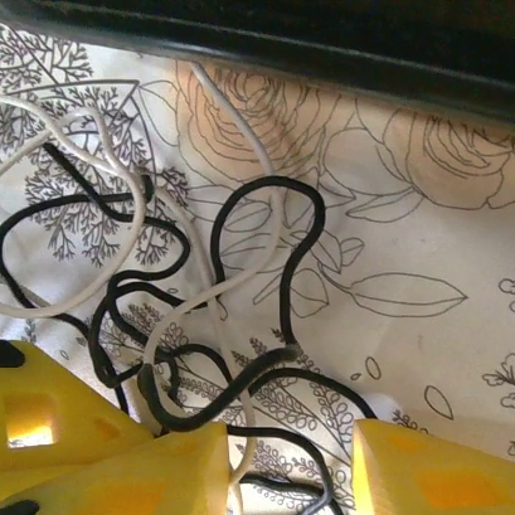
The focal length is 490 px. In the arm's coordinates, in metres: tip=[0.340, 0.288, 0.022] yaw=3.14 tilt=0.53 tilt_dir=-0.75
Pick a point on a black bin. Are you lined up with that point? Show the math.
Black bin: pixel (382, 30)
Where the gripper would land: (306, 426)
Offset right in the picture ~ 0.024 m
Offset up in the picture ~ 0.062 m
Picture right, in the arm's axes = (cos(yaw), sin(yaw)) = (cos(3.14), sin(3.14)) = (-1.000, 0.002)
Picture up, in the arm's axes = (-sin(yaw), cos(yaw)) = (-0.002, -1.000)
Move = offset right * picture right + offset up * picture up = 0.024 * (-1.000, 0.002) + 0.062 * (-0.002, -1.000) = (-0.024, -0.062) m
Goal = tip + move = (0.340, 0.288) + (-0.024, -0.062) = (0.316, 0.226) m
Distance to move = sqrt((-0.024)**2 + (-0.062)**2) = 0.066 m
Lined up (within 0.02 m)? 0.066 >= 0.02, so no
